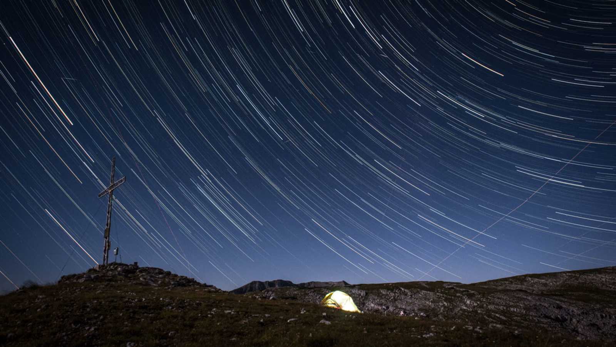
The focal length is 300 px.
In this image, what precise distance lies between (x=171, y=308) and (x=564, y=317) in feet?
161

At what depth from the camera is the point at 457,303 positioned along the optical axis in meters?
44.1

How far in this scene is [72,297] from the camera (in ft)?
71.2

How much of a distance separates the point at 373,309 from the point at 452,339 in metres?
27.2

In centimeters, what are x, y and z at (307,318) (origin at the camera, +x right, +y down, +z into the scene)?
(-4, 971, 2041)

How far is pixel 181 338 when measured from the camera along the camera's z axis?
1484 centimetres

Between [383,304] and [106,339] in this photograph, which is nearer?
[106,339]

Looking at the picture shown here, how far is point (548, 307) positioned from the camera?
43.0 meters

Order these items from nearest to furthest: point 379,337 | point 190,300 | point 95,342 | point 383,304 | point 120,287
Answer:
point 95,342 → point 379,337 → point 190,300 → point 120,287 → point 383,304

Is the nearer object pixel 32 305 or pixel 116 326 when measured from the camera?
pixel 116 326

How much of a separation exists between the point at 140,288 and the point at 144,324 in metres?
15.1

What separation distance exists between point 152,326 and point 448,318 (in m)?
34.5

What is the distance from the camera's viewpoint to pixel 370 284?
59.7 meters

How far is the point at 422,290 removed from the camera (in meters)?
51.3

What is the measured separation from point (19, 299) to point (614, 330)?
6232 centimetres

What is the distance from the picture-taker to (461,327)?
19.1 meters

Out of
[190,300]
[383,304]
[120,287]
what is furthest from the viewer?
[383,304]

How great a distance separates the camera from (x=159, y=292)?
90.5ft

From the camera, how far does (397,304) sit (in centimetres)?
4347

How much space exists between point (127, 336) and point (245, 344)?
19.1ft

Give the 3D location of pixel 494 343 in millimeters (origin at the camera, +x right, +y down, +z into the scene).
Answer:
(9990, 9102, 16297)

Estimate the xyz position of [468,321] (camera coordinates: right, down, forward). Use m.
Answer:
(18.93, 17.47, 35.84)
